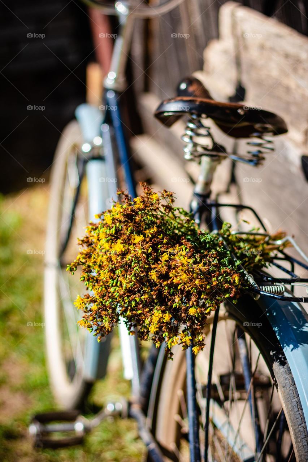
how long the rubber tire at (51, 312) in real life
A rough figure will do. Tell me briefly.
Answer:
Probably 2 ft.
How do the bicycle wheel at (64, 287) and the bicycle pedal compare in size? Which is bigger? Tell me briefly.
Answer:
I'd go with the bicycle wheel.
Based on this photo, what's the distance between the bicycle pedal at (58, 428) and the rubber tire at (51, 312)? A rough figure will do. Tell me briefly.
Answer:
I'd say 1 ft.
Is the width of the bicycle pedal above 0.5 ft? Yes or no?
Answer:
no
